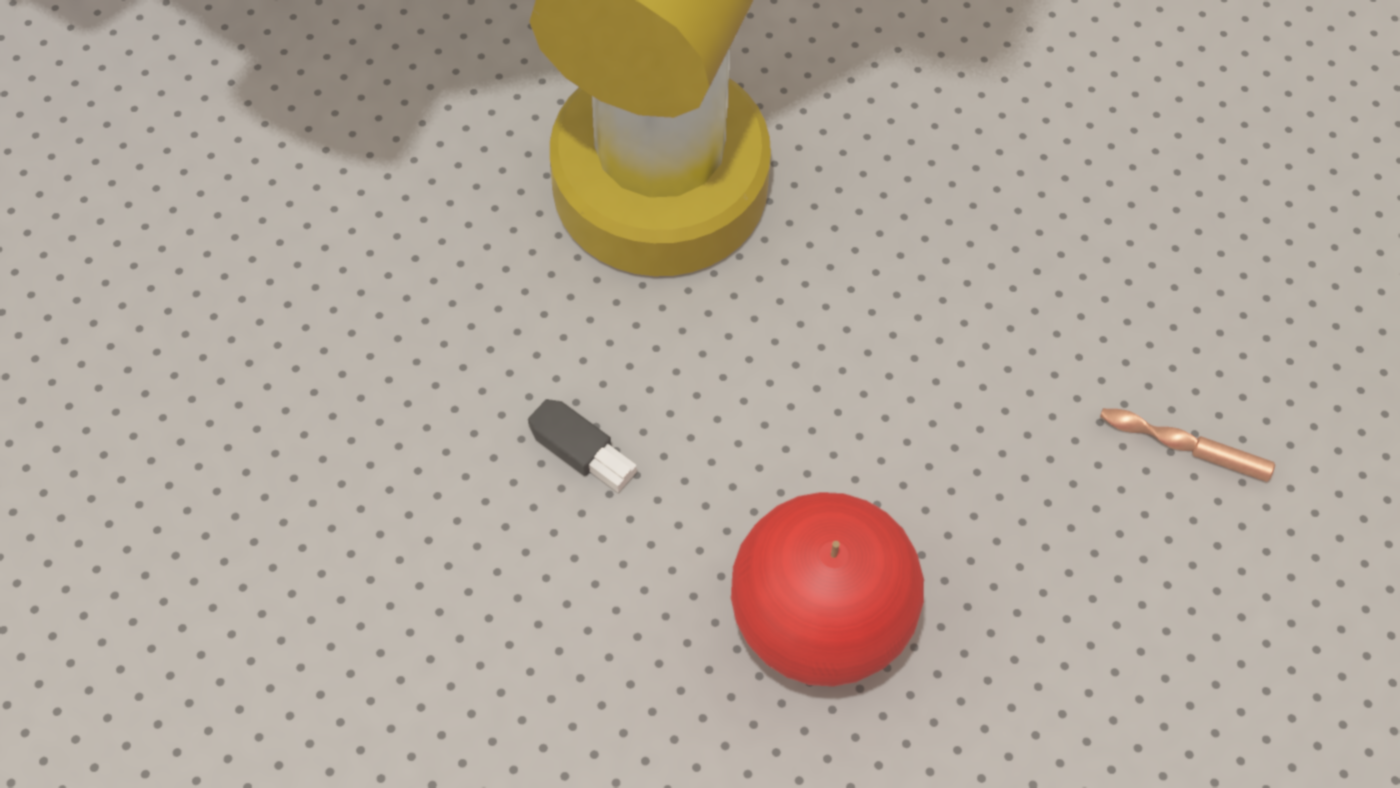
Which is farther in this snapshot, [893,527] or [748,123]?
[748,123]

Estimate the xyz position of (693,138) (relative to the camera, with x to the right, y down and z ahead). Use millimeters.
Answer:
(-3, -101, 812)

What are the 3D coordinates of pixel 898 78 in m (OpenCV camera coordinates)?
(0.089, -0.141, 0.916)

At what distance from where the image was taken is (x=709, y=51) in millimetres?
728

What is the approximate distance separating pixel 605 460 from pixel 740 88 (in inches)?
6.89

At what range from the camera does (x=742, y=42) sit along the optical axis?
3.029 feet

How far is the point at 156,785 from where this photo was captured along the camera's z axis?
2.512ft

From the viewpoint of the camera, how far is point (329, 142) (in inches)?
35.24

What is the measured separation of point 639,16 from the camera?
71.7cm

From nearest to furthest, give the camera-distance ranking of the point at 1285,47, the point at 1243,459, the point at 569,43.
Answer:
1. the point at 569,43
2. the point at 1243,459
3. the point at 1285,47

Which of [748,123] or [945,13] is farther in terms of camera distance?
[945,13]

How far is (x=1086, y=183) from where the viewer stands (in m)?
0.893

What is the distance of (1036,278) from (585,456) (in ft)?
0.687

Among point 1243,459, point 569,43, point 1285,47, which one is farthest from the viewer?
point 1285,47

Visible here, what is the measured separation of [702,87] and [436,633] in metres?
0.234

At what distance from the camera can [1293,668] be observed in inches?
31.27

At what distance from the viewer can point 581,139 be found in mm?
856

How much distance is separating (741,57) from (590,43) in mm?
187

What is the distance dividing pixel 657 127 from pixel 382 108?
0.535 ft

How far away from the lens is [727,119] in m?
0.862

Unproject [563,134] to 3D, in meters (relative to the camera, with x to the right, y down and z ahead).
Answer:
(-0.057, -0.108, 0.857)

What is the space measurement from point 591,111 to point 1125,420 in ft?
0.839
